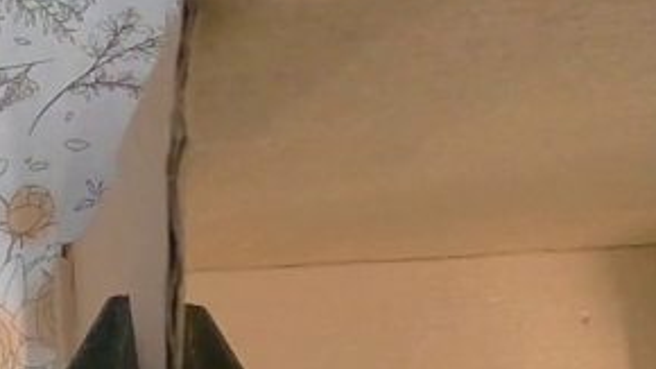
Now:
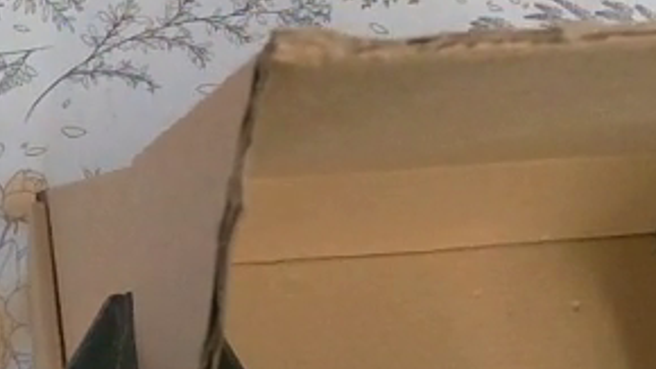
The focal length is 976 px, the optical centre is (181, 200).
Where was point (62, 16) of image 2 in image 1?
[62, 28]
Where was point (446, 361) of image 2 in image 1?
[448, 363]
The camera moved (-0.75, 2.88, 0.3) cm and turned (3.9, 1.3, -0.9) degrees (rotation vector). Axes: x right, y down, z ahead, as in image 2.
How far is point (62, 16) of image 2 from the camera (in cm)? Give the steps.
Match in image 1: (62, 28)
Lens distortion: small
Without the rotation = (62, 28) rotated by (-3.9, -1.3, 0.9) degrees = (43, 93)
Shift in y = 93 - 16 = 77 px
Pixels from centre = 93 - 200 = -107 px
Depth = (focal length * move down - pixels from centre * move ahead) / shift = (976 * 2.88 - (-107) * 0.3) / 77 = (2810.88 - (-32.1)) / 77 = 2842.98 / 77 = 36.9 cm
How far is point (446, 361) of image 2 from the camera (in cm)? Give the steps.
Match in image 1: (448, 363)
Lens distortion: small
Without the rotation = (448, 363) rotated by (-3.9, -1.3, 0.9) degrees = (425, 435)
Shift in y = 435 - 361 = 74 px
Pixels from centre = 435 - 200 = 235 px
Depth = (focal length * move down - pixels from centre * move ahead) / shift = (976 * 2.88 - 235 * 0.3) / 74 = (2810.88 - 70.5) / 74 = 2740.38 / 74 = 37.0 cm
